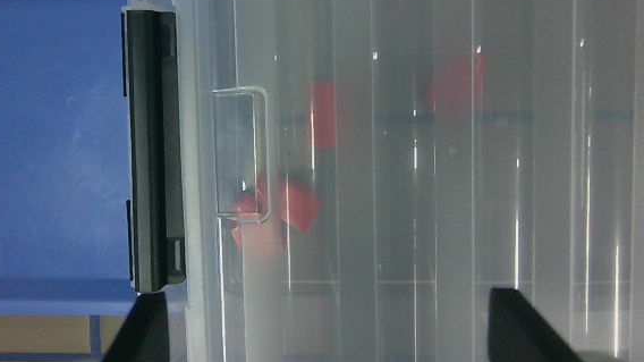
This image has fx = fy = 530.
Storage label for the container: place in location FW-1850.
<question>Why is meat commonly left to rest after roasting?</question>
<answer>Resting helps the meat retain its juices when it is carved.</answer>
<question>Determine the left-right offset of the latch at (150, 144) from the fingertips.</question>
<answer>Roughly 9.7 centimetres left.</answer>
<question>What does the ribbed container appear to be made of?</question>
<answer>It appears to be made of translucent plastic.</answer>
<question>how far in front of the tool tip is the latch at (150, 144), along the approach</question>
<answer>About 17.0 centimetres along the axis.</answer>
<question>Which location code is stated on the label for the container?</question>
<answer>The stated location code is FW-1850.</answer>
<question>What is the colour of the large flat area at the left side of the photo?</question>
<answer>Blue</answer>
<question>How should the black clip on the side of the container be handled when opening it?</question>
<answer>Pull it outward gently, without forcing it.</answer>
